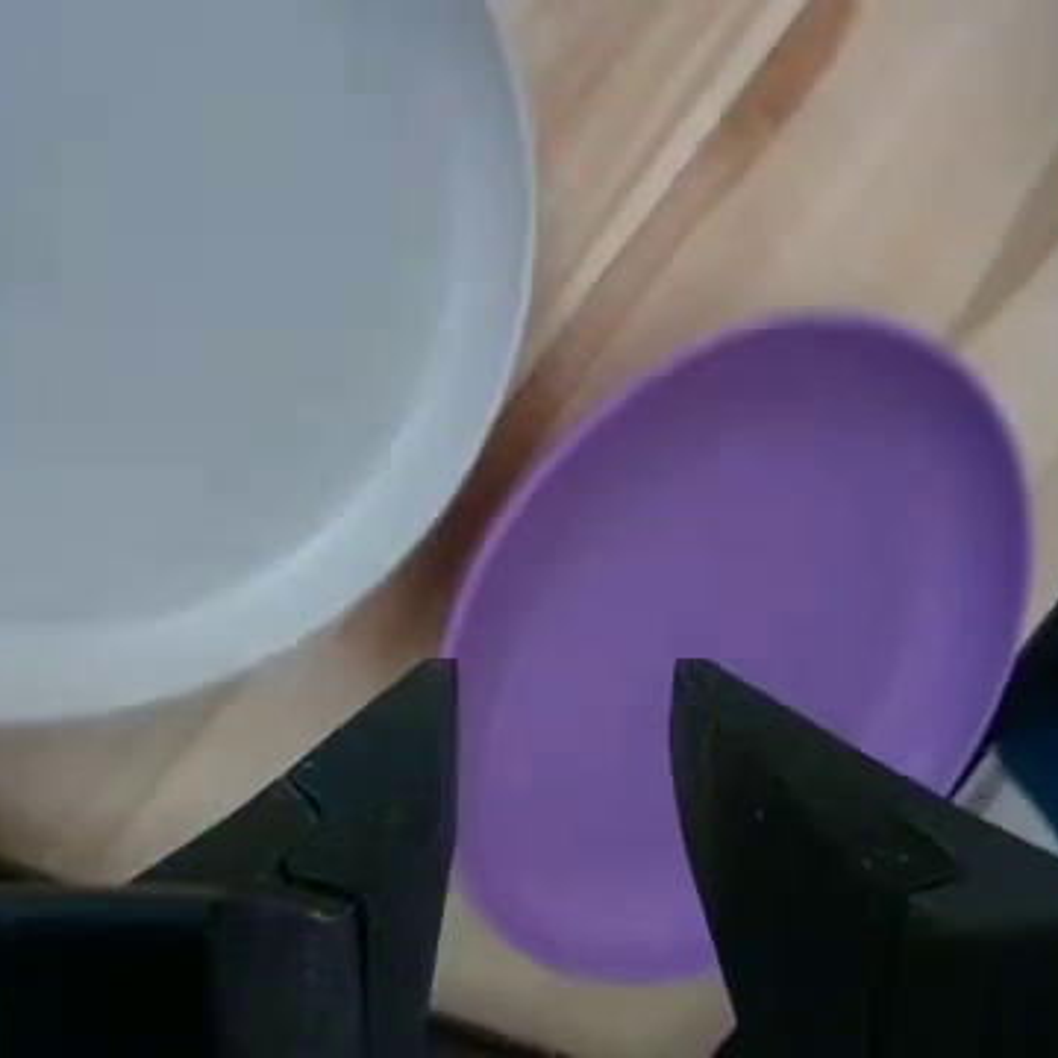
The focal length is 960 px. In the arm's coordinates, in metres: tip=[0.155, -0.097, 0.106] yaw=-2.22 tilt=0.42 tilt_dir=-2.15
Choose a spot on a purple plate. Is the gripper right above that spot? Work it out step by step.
Purple plate: at (768, 524)
Going straight down, the gripper lands at: (319, 468)
Error right in the image ≈ 0.131 m
Error up in the image ≈ -0.030 m
Image right, in the arm's axes = (cos(yaw), sin(yaw)) = (cos(-2.22), sin(-2.22)) = (-0.605, -0.797)
Image up, in the arm's axes = (-sin(yaw), cos(yaw)) = (0.797, -0.605)
Move = error right * image right + error up * image up = 0.131 * (-0.605, -0.797) + (-0.030) * (0.797, -0.605) = (-0.103, -0.086) m
New position = tip + move = (0.155, -0.097) + (-0.103, -0.086) = (0.052, -0.183) m
Distance to move = sqrt((-0.103)^2 + (-0.086)^2) = 0.134 m
Lined up (within 0.02 m)? 0.134 >= 0.02, so no
